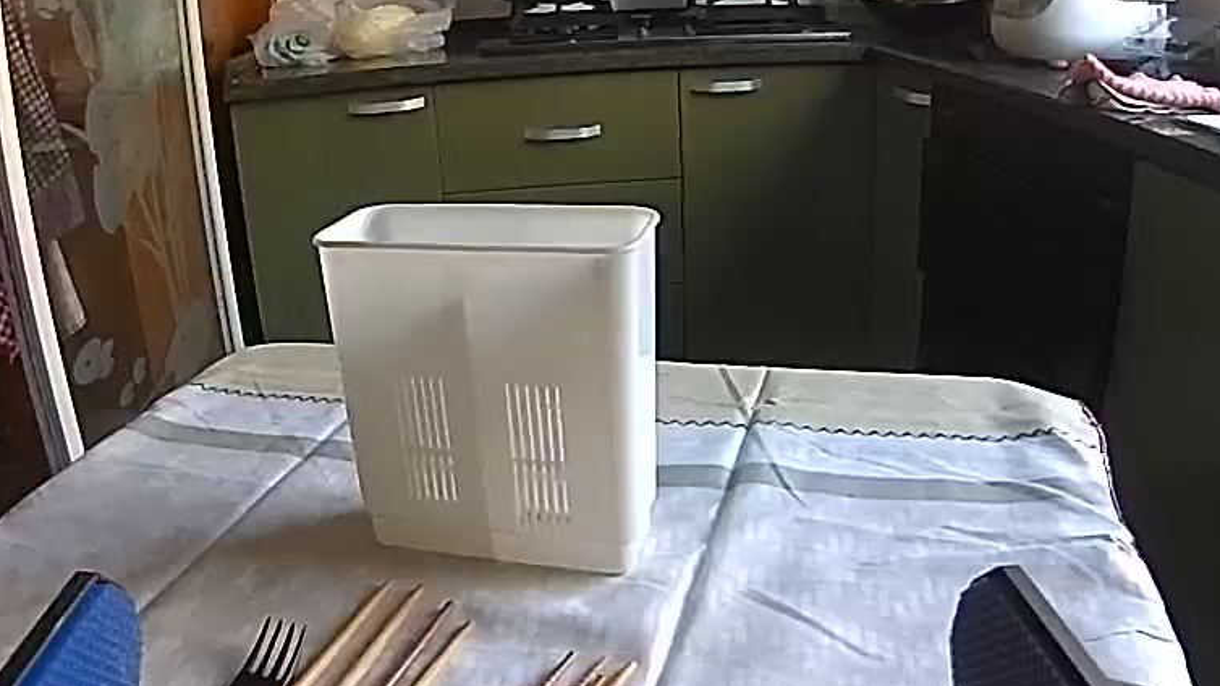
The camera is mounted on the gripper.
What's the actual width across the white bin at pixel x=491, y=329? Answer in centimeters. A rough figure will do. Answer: Approximately 14cm.
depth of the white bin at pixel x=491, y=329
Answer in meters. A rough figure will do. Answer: That's 0.41m.
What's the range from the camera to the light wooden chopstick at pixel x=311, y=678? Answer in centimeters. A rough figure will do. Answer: Looks like 38cm.
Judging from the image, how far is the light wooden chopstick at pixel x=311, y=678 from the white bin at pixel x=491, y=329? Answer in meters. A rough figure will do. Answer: Best guess: 0.16m.
